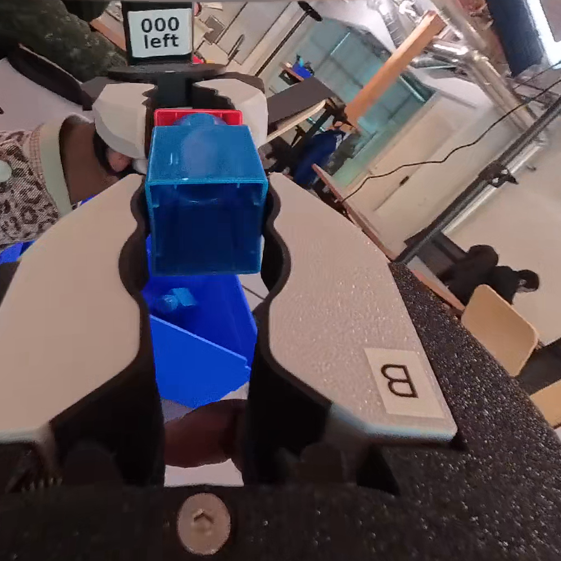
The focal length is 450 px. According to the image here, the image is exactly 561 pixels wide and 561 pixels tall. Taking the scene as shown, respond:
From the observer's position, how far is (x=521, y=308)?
17.035 feet

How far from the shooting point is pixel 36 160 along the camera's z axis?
11.15 inches

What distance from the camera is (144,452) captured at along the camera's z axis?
0.633 ft

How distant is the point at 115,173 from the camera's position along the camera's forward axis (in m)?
0.248

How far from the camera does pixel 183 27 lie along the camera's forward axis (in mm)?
260

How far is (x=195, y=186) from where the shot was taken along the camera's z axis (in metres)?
0.113

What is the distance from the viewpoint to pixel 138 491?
55 millimetres

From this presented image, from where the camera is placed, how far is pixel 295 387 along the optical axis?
74 mm
